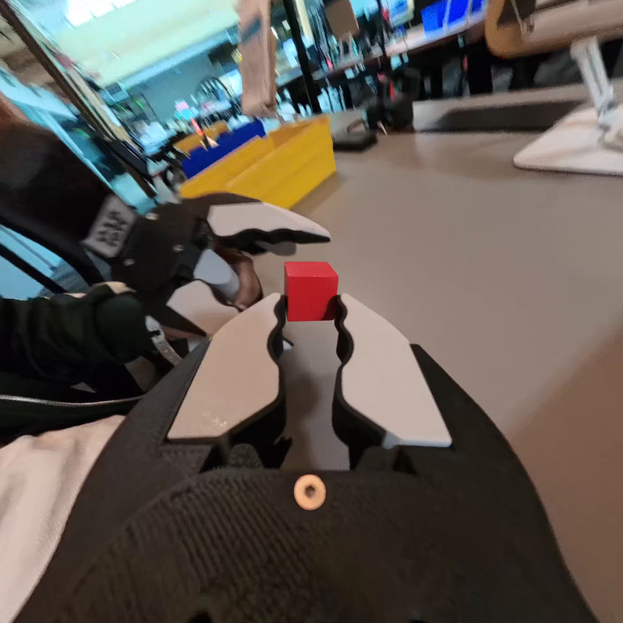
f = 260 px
Quick check: how far is the surface at (210, 294) from the surface at (233, 134)?
Answer: Approx. 31.8 inches
Quick check: how far is the surface at (613, 491) from the surface at (480, 360)?
Answer: Approx. 3.6 inches
Quick check: how far is the surface at (285, 67) from the surface at (106, 122)?
Answer: Approx. 131.5 inches
In this picture, how far from the camera is the surface at (210, 294)?
Answer: Approx. 7.0 inches
please estimate depth for the surface at (233, 134)
Answer: Approx. 30.7 inches
Which sits in front relative to the camera, the surface at (613, 491) or the surface at (480, 360)?
Answer: The surface at (613, 491)
